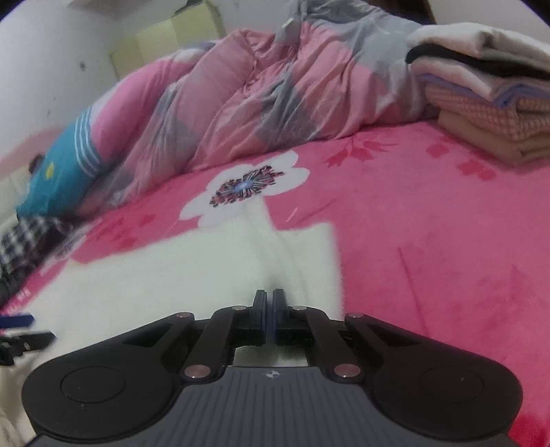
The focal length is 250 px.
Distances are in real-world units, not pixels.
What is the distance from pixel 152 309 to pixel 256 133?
0.449m

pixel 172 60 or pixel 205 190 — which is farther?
pixel 172 60

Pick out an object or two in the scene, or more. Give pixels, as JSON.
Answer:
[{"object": "sweater", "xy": [172, 275]}]

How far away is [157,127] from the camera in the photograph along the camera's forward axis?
603 millimetres

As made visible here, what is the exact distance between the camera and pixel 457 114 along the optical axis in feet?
1.027

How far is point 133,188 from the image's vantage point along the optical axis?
625 mm

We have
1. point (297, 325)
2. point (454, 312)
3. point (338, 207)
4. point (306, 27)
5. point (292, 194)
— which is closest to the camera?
point (297, 325)

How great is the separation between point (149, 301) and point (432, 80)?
0.507 m

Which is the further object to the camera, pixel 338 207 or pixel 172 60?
pixel 172 60

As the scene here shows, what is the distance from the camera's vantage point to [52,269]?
46.7cm

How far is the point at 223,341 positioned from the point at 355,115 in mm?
513

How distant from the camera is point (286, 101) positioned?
1.560ft

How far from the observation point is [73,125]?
2.028 ft

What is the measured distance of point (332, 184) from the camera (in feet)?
1.048

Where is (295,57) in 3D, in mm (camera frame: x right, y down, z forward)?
(61, -473, 560)

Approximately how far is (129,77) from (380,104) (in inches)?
28.08

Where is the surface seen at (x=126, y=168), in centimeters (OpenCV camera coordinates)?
(-41.8, -19.4, 63.3)

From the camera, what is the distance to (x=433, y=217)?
0.623ft
